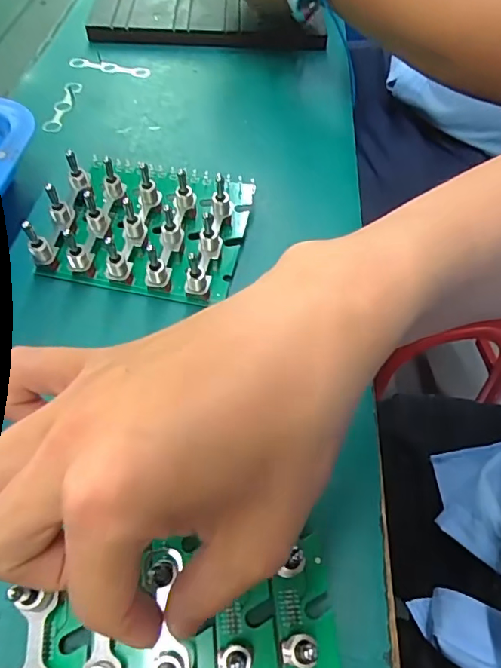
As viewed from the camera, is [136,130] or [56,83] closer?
[136,130]

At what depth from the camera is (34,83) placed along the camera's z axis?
481mm

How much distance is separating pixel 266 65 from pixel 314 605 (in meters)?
0.480

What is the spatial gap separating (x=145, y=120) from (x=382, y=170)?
292 millimetres

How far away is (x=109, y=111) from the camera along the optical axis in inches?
17.86

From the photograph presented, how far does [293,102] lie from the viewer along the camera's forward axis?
453 millimetres

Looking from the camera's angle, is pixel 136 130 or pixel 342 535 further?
pixel 136 130

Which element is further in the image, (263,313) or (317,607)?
(317,607)

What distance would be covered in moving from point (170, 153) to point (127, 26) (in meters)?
0.210

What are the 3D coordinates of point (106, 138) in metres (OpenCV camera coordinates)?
(-0.122, -0.166, 0.425)

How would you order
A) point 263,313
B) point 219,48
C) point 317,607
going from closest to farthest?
point 263,313 → point 317,607 → point 219,48

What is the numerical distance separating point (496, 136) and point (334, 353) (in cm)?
51.4

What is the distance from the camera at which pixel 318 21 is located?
0.522 meters

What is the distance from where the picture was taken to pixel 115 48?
0.519 m

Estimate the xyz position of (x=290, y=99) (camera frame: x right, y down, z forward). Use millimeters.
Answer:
(37, -213, 455)

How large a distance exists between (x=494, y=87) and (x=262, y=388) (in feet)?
1.175

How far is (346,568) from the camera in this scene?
228 millimetres

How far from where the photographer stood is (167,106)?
0.454 metres

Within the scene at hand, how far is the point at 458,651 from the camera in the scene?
31.5 cm

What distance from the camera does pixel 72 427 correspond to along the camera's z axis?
0.147 m

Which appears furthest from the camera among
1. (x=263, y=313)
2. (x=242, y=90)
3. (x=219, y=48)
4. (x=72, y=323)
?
(x=219, y=48)

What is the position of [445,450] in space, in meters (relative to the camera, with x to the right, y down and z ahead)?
(0.159, 0.095, 0.407)
